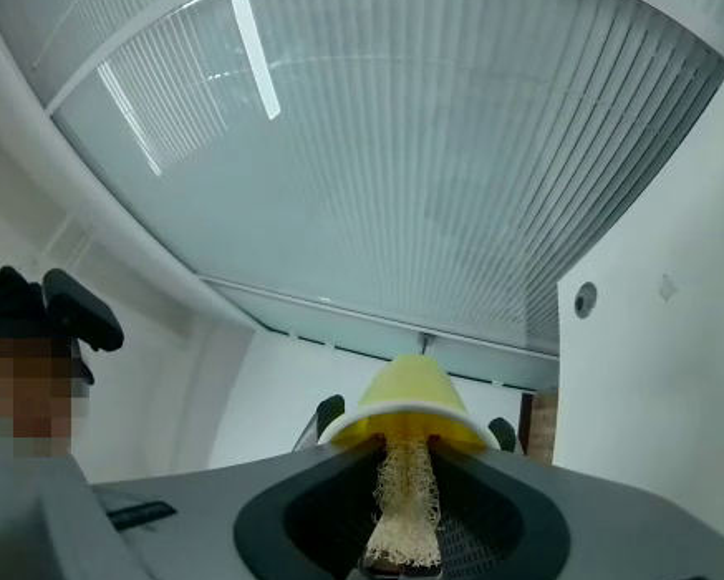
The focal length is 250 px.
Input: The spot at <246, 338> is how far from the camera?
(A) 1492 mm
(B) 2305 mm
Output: (B) 2305 mm
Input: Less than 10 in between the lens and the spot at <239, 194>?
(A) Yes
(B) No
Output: (B) No
